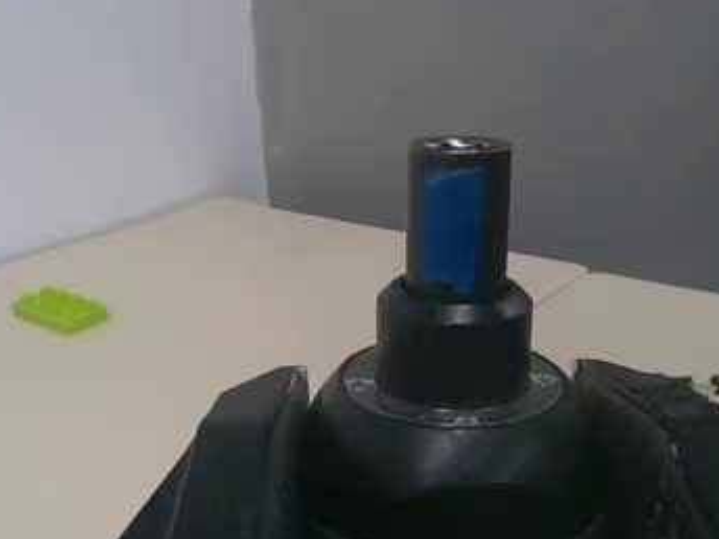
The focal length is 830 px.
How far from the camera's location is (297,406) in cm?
9.0

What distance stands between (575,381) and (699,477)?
0.093 ft

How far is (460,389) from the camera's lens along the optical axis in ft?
0.272

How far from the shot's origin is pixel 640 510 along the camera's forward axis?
75 mm

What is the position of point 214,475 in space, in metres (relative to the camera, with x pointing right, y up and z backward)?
(-0.013, -0.018, -0.072)

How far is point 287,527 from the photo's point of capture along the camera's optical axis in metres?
0.076

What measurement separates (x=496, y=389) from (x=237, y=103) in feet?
2.505

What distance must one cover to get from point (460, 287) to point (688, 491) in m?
0.029

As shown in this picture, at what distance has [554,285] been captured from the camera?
1.776ft

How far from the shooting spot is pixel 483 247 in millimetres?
83

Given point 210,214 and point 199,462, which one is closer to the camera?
point 199,462

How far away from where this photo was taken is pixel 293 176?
0.824 m

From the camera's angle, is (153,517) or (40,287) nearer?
(153,517)

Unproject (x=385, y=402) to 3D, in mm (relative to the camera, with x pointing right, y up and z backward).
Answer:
(3, -14, -85)

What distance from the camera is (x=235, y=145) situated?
2.694 feet

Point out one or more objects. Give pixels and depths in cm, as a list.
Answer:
- screwdriver (454, 500): 7.7 cm
